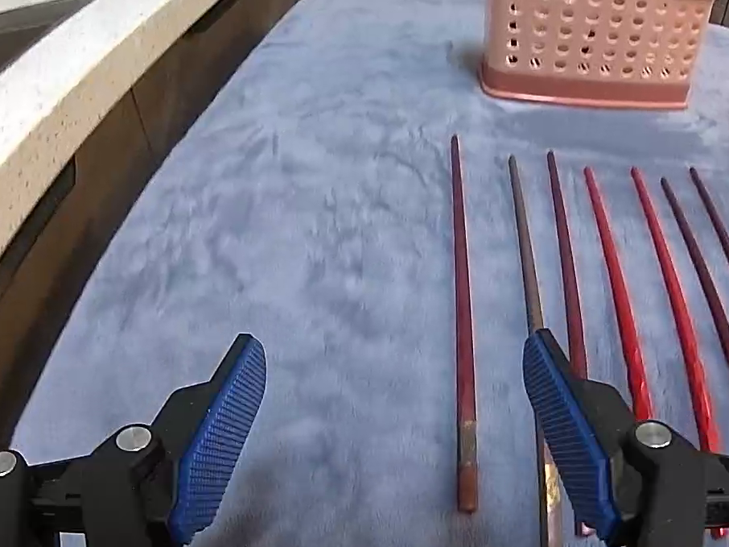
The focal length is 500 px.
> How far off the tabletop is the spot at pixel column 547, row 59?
36 millimetres
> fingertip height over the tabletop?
85 millimetres
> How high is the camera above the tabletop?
200 millimetres
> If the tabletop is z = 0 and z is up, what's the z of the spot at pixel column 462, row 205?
0 millimetres
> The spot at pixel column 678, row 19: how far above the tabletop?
82 millimetres
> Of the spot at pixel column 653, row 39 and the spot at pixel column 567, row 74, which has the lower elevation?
The spot at pixel column 567, row 74
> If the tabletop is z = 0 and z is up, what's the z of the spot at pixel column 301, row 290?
0 millimetres
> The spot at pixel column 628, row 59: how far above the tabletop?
43 millimetres
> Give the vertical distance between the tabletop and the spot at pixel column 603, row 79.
24 millimetres
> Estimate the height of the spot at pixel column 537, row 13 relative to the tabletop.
71 millimetres
